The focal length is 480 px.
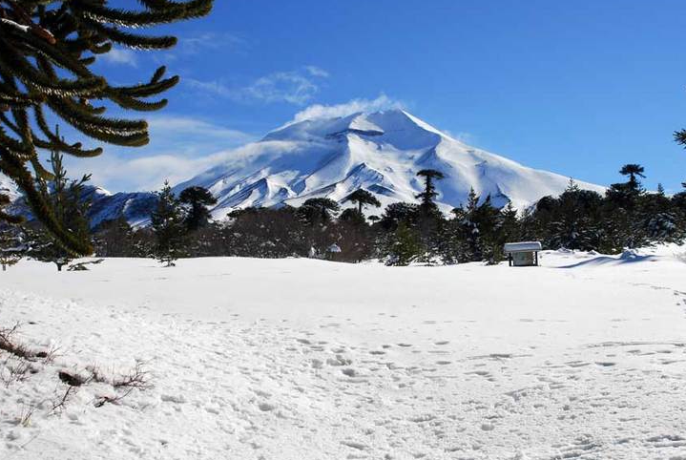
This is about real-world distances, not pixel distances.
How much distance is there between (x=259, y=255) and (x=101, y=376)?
41.4m

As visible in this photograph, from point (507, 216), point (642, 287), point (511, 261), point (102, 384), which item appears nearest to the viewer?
point (102, 384)

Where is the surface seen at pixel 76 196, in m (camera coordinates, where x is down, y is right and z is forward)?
(-1.56, -12.24, 22.33)

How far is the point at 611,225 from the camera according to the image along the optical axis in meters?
44.0

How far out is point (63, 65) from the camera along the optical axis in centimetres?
377

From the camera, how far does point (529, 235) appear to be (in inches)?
1913

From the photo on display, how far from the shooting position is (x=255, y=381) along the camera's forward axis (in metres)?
6.74

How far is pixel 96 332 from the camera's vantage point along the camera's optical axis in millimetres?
7579

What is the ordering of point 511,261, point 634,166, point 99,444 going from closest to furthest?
point 99,444 → point 511,261 → point 634,166

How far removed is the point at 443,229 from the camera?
156 ft

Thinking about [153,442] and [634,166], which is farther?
[634,166]

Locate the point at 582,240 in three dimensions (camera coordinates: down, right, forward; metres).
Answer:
(1.02, 22.25, 44.94)

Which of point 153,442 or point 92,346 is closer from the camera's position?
point 153,442

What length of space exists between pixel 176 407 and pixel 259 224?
43.8 metres

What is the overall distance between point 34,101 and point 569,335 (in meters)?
8.46

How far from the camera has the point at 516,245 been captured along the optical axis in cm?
3136

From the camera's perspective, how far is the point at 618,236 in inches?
1759

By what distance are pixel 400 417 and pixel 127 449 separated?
9.35 feet

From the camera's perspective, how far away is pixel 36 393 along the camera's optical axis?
15.7 ft

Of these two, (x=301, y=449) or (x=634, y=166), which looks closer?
(x=301, y=449)

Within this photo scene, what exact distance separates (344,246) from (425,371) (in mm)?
40306

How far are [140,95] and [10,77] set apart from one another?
99 cm

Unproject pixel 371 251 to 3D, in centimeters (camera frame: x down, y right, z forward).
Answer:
(227, 304, 5128)
